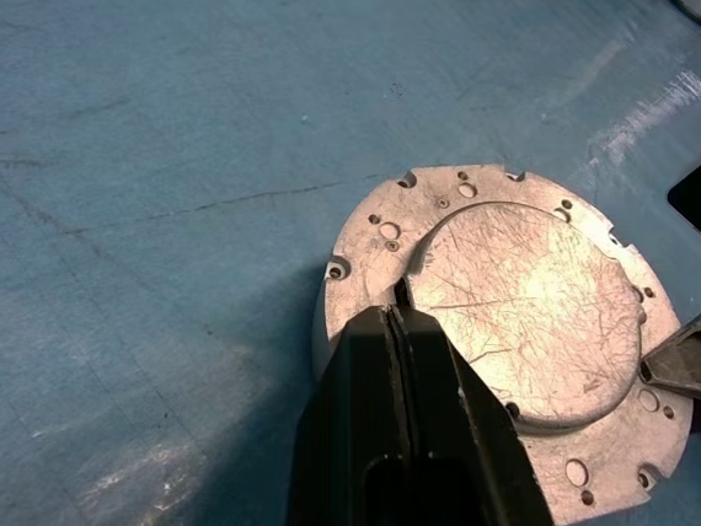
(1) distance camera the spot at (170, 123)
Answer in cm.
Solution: Maybe 16.9 cm.
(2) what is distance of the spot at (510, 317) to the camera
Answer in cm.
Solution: Approximately 11.1 cm.
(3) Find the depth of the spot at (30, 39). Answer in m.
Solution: It's roughly 0.163 m from the lens.
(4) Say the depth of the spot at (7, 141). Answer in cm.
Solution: It's about 14.1 cm away.
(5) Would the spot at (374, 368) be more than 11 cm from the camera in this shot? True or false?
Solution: false
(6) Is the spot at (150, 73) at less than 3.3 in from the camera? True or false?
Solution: false
